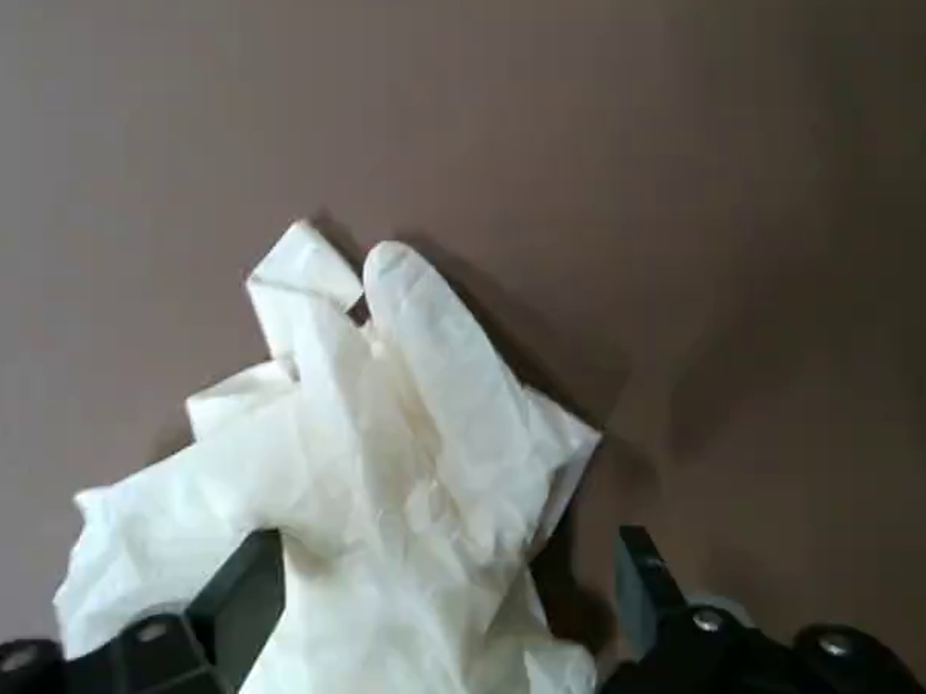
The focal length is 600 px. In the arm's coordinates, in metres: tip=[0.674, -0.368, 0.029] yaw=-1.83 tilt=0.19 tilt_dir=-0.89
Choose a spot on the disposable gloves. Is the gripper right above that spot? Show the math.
Disposable gloves: pixel (408, 466)
Spot straight below the gripper: (453, 536)
Gap right in the image ≈ -0.012 m
Gap up in the image ≈ 0.019 m
Image right, in the arm's axes = (cos(yaw), sin(yaw)) = (cos(-1.83), sin(-1.83)) = (-0.256, -0.967)
Image up, in the arm's axes = (-sin(yaw), cos(yaw)) = (0.967, -0.256)
Move = gap right × image right + gap up × image up = -0.012 × (-0.256, -0.967) + 0.019 × (0.967, -0.256) = (0.021, 0.007) m
Goal = tip + move = (0.674, -0.368) + (0.021, 0.007) = (0.695, -0.361) m
Length of the move = √(0.021² + 0.007²) = 0.022 m
Lined up (within 0.02 m)? 0.022 ≥ 0.02, so no
